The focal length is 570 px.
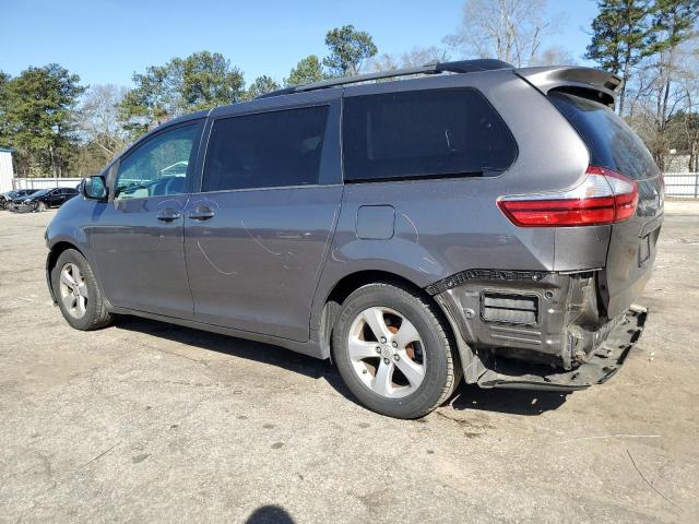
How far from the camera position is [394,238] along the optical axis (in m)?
3.16

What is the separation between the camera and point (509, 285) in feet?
9.30

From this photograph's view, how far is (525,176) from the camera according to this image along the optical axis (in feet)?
9.23

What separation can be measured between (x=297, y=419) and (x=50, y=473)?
1.32 meters

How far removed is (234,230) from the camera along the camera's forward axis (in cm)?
386

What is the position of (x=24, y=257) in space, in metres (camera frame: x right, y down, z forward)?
(-6.33, -0.10, 11.05)

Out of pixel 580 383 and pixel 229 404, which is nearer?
pixel 580 383

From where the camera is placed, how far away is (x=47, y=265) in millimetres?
5648

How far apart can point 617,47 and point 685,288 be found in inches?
1634

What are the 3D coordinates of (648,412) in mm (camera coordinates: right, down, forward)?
(1795, 902, 3410)

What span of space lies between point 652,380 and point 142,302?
389 cm

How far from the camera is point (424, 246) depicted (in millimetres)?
3061

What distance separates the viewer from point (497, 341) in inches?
114

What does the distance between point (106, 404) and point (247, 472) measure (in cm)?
137

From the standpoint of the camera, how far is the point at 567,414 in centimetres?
340

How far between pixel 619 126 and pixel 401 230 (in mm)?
1527

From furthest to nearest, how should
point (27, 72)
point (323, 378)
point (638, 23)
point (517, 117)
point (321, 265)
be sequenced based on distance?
point (27, 72)
point (638, 23)
point (323, 378)
point (321, 265)
point (517, 117)

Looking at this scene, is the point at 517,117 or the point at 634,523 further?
the point at 517,117

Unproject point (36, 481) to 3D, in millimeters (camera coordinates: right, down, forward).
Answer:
(-1542, 1084, 2797)

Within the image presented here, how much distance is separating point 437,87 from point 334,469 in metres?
2.12

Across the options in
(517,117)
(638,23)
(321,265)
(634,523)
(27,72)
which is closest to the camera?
(634,523)

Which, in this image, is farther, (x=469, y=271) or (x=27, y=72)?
(x=27, y=72)

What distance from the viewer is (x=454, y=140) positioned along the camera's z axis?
121 inches
